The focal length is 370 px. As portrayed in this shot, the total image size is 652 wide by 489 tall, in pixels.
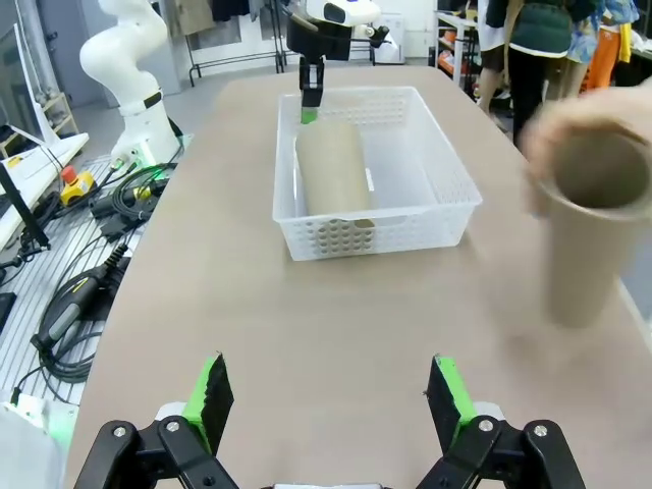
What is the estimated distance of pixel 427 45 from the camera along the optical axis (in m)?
3.458

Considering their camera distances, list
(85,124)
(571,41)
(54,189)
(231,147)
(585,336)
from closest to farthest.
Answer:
(585,336) → (231,147) → (54,189) → (571,41) → (85,124)

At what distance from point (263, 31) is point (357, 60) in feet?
3.449

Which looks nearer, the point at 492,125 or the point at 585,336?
the point at 585,336

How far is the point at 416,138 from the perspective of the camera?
21.38 inches

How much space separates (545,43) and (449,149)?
152.6 cm

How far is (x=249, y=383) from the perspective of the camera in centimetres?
31.1

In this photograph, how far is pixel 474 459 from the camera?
78 millimetres

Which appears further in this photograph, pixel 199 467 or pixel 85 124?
pixel 85 124

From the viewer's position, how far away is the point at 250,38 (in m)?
3.400

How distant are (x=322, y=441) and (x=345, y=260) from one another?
20.1cm

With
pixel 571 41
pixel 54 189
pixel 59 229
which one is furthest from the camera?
pixel 571 41

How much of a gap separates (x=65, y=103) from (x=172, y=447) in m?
3.898

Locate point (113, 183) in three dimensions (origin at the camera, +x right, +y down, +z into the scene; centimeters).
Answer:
(-51.9, -18.0, 78.5)

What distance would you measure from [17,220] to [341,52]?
2.858ft

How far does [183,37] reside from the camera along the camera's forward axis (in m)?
3.309

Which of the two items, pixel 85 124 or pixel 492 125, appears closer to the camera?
pixel 492 125

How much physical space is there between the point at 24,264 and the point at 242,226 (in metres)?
0.573

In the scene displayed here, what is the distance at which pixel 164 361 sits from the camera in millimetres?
329

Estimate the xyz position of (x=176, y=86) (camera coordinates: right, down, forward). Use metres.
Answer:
(-1.589, -1.810, 3.397)

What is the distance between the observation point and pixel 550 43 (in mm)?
1305

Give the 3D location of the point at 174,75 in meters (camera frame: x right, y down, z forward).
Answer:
(-1.590, -1.894, 3.311)

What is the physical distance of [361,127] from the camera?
566mm
